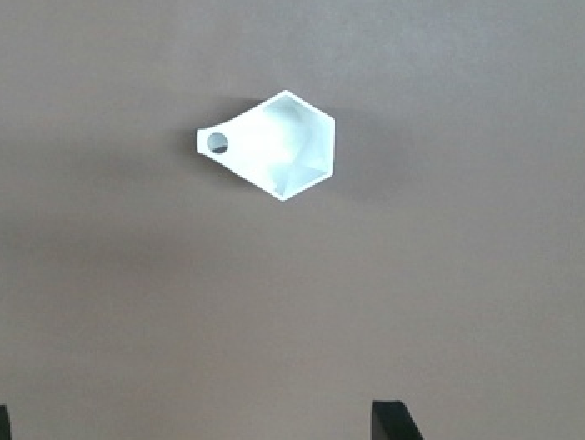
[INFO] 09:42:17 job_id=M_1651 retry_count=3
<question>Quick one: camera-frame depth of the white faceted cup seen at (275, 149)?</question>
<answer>59.5cm.</answer>
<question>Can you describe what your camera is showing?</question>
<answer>A white, hollow, six-sided object with a tapered end that has a round hole sits on a plain grey-brown surface, with dark gripper tips at the bottom edge.</answer>
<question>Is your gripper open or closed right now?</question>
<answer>My gripper is open.</answer>
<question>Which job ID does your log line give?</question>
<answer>M_1651</answer>
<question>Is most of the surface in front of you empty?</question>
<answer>Yes, most of the surface is empty.</answer>
